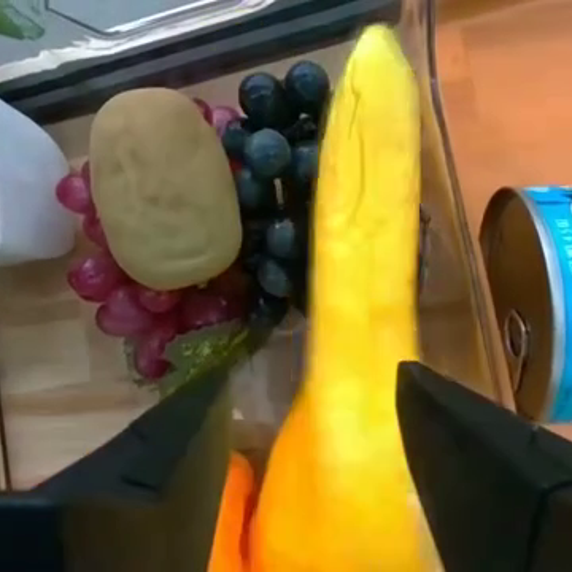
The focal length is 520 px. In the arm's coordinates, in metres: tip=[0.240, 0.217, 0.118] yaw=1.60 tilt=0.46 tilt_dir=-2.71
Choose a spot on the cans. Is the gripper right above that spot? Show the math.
Cans: pixel (563, 302)
Going straight down, the gripper lands at: (338, 362)
Error right in the picture ≈ 0.065 m
Error up in the picture ≈ 0.018 m
Picture right, in the arm's axes = (cos(yaw), sin(yaw)) = (cos(1.60), sin(1.60)) = (-0.029, 1.000)
Picture up, in the arm's axes = (-sin(yaw), cos(yaw)) = (-1.000, -0.029)
Move = error right × picture right + error up × picture up = 0.065 × (-0.029, 1.000) + 0.018 × (-1.000, -0.029) = (-0.020, 0.064) m
Target = tip + move = (0.240, 0.217) + (-0.020, 0.064) = (0.220, 0.281) m
Distance to move = √((-0.020)² + 0.064²) = 0.067 m
Lined up (within 0.02 m)? 0.067 ≥ 0.02, so no
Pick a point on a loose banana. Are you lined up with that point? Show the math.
Loose banana: pixel (355, 318)
Going straight down, the gripper lands at: (338, 362)
Error right in the picture ≈ 0.005 m
Error up in the picture ≈ 0.015 m
Picture right, in the arm's axes = (cos(yaw), sin(yaw)) = (cos(1.60), sin(1.60)) = (-0.029, 1.000)
Picture up, in the arm's axes = (-sin(yaw), cos(yaw)) = (-1.000, -0.029)
Move = error right × picture right + error up × picture up = 0.005 × (-0.029, 1.000) + 0.015 × (-1.000, -0.029) = (-0.015, 0.005) m
Target = tip + move = (0.240, 0.217) + (-0.015, 0.005) = (0.225, 0.222) m
Distance to move = √((-0.015)² + 0.005²) = 0.016 m
Lined up (within 0.02 m)? 0.016 < 0.02, so yes
